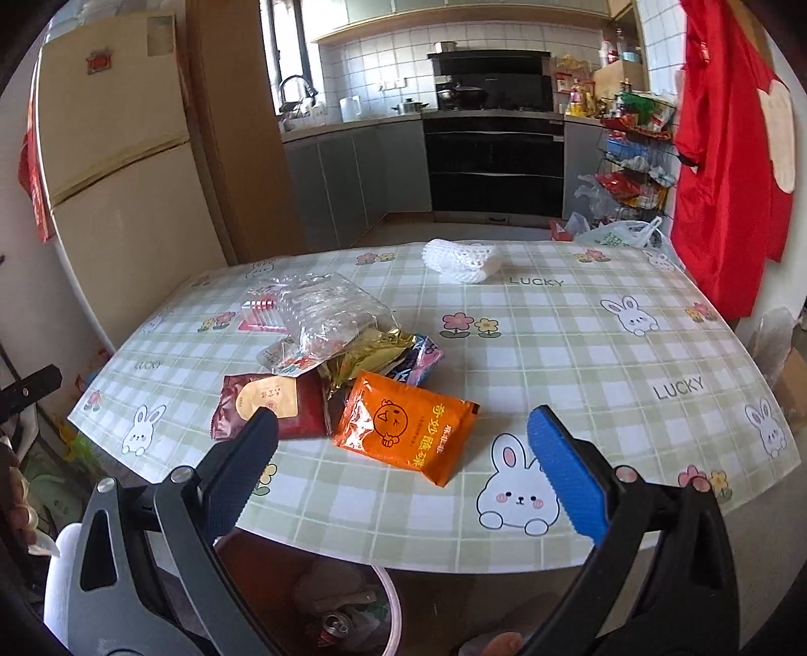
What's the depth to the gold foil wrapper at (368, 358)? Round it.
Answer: Depth: 0.31 meters.
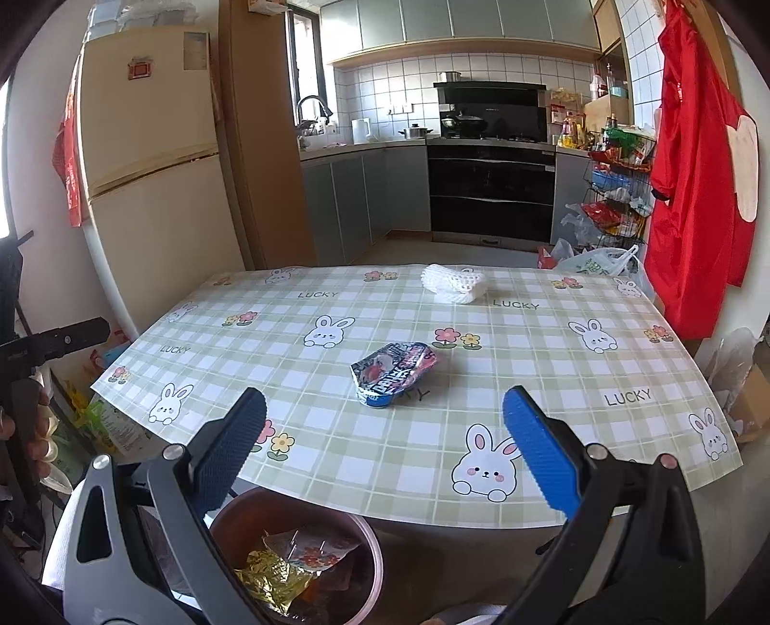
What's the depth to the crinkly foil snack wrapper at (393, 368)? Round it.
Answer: Depth: 0.39 meters.
